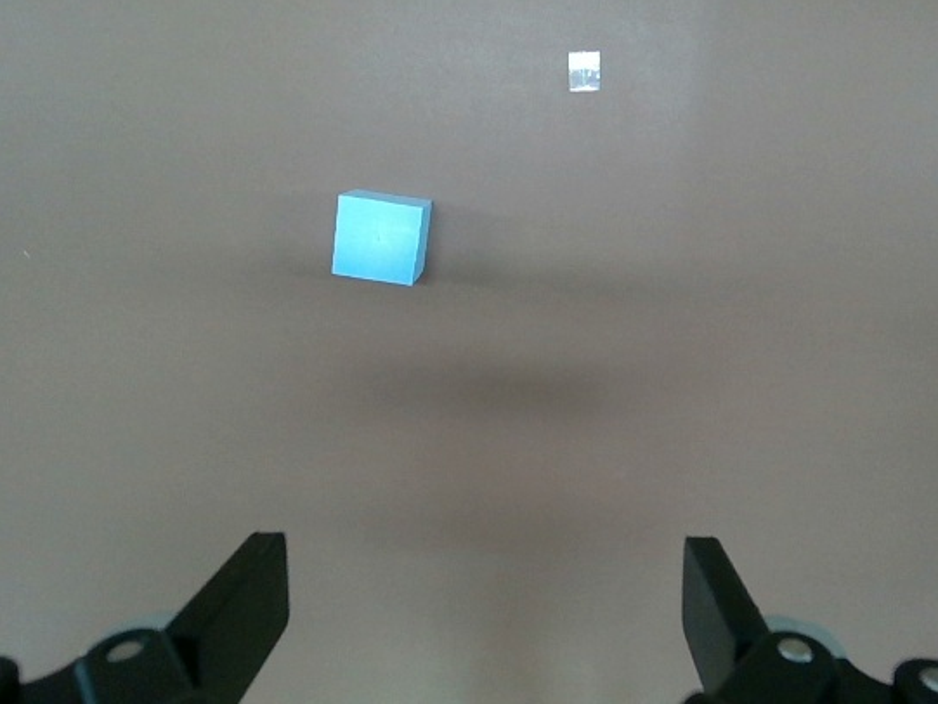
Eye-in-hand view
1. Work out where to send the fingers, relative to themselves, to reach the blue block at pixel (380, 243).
Move 10.2 cm to the left, 7.1 cm up and 34.3 cm forward.
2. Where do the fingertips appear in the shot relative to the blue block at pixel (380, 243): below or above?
In the shot, the fingertips are below the blue block at pixel (380, 243).
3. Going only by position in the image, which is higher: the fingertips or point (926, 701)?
The fingertips are higher in the image.
